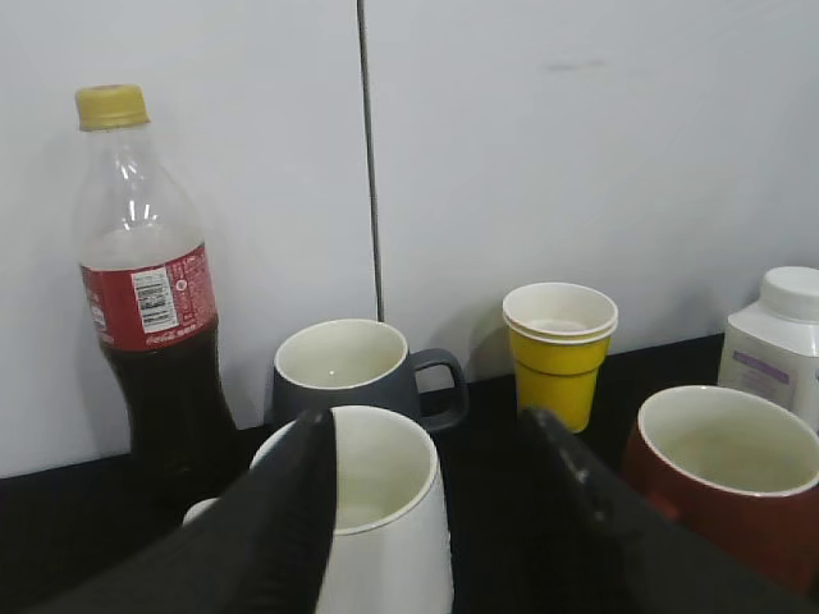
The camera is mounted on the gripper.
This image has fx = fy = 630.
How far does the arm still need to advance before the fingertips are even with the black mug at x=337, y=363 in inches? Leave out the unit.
9.4
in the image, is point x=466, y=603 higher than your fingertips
no
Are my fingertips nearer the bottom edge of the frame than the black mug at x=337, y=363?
yes
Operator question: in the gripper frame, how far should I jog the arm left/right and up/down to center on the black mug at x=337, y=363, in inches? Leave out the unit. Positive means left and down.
[1.9, 4.2]
